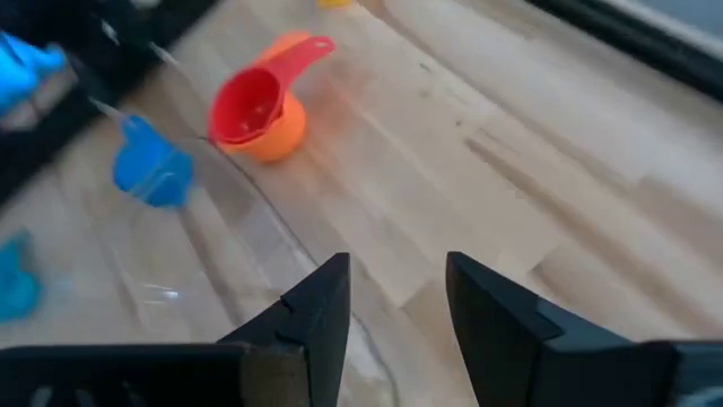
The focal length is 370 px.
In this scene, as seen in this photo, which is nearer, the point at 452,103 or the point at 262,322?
the point at 262,322

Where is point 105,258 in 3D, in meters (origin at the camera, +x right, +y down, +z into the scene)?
(-0.306, 0.063, 0.422)

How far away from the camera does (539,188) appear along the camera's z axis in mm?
289

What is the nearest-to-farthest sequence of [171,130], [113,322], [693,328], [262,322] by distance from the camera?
[262,322] → [693,328] → [113,322] → [171,130]

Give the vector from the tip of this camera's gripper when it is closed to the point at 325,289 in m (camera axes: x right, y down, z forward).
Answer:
(-0.020, 0.000, -0.031)

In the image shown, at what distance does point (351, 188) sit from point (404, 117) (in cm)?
8.4

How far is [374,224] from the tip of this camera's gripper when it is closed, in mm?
216

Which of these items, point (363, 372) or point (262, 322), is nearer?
point (262, 322)

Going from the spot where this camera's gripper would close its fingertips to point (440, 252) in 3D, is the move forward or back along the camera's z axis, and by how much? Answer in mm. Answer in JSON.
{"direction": "forward", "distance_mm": 190}

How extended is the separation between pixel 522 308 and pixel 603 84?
11.86 inches

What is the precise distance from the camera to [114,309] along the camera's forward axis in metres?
0.393

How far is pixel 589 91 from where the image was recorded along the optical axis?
29.9 centimetres

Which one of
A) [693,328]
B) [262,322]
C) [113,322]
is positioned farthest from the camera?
[113,322]

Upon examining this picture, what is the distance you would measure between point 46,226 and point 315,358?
0.583 meters

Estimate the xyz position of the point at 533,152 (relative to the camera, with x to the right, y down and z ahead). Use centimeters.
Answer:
(13.4, -4.2, 29.9)

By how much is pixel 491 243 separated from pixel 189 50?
46.1 centimetres

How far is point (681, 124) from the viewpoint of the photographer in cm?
26.9

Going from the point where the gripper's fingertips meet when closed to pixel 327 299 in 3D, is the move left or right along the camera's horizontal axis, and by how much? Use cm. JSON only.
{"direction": "left", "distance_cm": 1.9}

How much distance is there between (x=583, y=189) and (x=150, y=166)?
1.354ft

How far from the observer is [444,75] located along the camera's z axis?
1.145ft

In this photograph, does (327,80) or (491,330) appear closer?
(491,330)

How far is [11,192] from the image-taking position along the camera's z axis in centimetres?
51.1

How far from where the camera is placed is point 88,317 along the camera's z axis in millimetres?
403

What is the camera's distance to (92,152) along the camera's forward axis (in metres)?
0.493

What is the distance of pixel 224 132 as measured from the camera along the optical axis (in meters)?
0.349

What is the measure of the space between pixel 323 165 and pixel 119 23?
37.4 cm

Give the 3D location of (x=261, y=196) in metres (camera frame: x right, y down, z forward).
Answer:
(-0.110, -0.008, 0.376)
